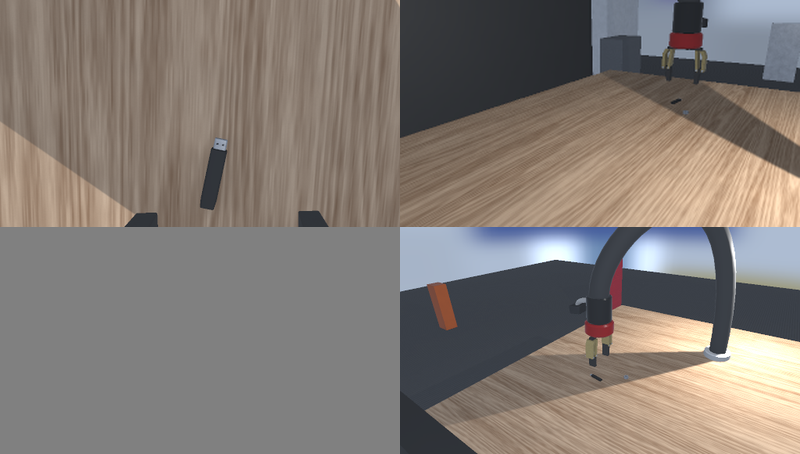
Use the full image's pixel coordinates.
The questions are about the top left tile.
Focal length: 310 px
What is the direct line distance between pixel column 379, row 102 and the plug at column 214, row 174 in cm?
11.7 cm.
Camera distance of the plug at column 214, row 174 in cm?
20.2 cm.
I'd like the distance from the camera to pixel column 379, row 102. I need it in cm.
18.3 cm.
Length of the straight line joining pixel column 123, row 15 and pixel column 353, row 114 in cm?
15.9 cm.
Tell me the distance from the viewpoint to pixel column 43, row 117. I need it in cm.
22.0 cm.
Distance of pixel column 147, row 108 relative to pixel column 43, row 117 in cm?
6.7 cm.
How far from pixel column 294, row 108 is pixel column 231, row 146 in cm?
4.8 cm.
